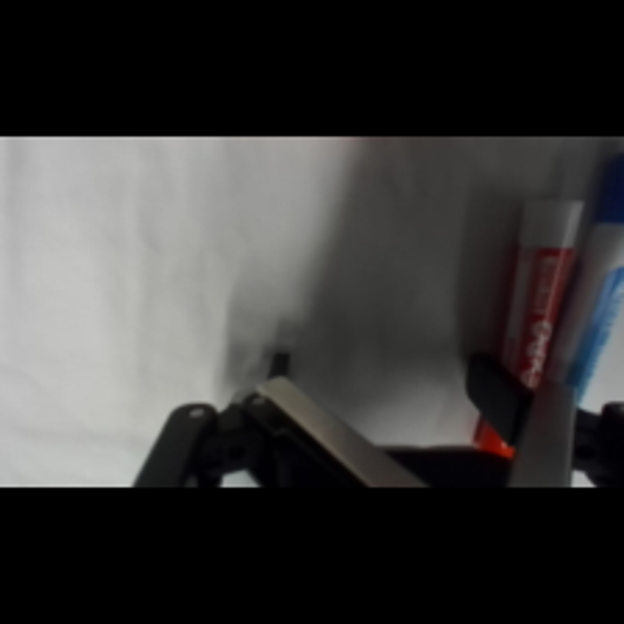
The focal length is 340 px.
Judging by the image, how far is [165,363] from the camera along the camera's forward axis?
0.16 metres

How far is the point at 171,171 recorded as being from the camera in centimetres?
13.2

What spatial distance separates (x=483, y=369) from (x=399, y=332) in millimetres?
36

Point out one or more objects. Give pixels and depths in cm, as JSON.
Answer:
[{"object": "red pen", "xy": [541, 299], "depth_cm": 13.4}, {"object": "blue pen", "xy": [603, 310], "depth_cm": 13.4}]

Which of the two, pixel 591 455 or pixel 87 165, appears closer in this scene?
pixel 591 455

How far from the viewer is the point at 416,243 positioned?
0.14 m

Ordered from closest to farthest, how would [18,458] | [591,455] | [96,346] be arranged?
[591,455] < [96,346] < [18,458]

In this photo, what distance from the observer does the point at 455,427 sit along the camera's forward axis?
162mm

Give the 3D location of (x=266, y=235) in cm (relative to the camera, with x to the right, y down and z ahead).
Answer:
(-1.9, -3.3, 13.8)

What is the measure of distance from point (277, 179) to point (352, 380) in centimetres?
9.3

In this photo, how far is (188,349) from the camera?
6.10 inches

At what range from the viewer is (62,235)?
0.14m

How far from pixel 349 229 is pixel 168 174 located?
75 mm

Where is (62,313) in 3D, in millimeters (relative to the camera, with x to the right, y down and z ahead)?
(-113, -1, 152)

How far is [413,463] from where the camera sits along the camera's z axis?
0.09 m

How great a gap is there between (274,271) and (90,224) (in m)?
0.08

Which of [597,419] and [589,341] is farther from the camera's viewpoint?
[589,341]

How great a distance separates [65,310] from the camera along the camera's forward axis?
0.15m
